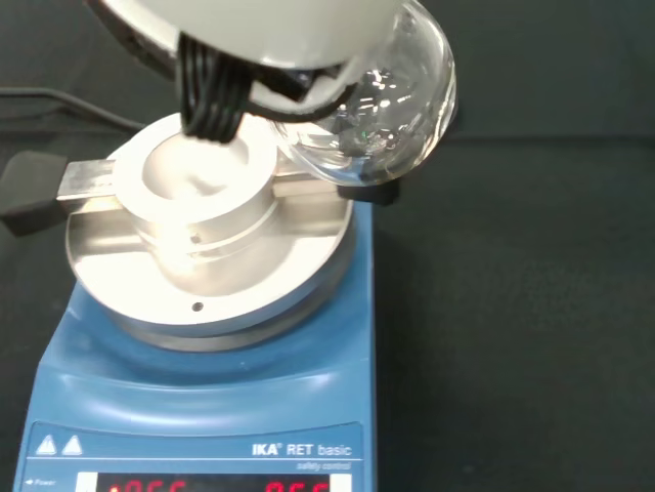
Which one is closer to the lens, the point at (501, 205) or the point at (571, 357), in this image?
The point at (571, 357)
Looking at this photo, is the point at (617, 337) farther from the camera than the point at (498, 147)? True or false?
False
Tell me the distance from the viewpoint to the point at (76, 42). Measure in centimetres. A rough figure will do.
59 centimeters
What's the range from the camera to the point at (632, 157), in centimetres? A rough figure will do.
44 centimeters
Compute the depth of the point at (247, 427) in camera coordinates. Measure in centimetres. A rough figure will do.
28 centimeters
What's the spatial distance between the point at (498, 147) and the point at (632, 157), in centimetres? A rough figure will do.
9 centimeters
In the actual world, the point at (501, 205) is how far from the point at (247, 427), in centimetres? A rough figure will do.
24 centimeters
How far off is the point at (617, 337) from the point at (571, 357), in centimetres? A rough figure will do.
3 centimeters
